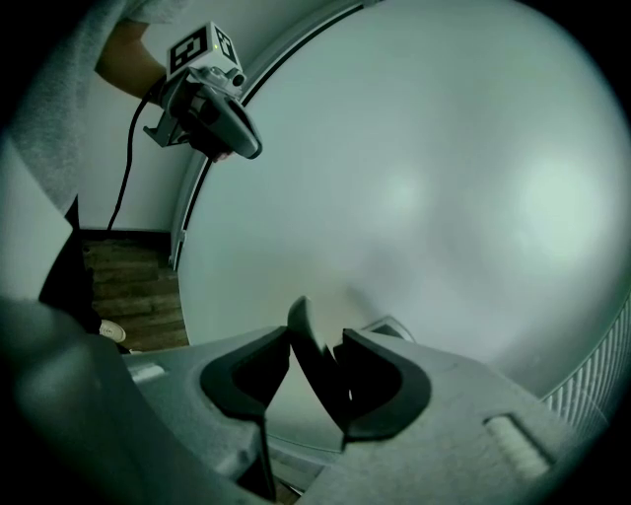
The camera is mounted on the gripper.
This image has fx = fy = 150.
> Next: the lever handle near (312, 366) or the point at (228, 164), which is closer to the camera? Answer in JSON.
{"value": "lever handle near (312, 366)"}
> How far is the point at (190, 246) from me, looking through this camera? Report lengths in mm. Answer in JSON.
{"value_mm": 548}
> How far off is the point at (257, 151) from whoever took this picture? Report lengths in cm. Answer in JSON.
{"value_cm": 14.6}
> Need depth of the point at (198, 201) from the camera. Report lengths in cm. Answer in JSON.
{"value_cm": 51.0}
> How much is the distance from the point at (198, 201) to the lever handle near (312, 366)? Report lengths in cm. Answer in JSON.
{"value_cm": 70.5}
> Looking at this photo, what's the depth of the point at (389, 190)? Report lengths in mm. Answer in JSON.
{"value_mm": 147}
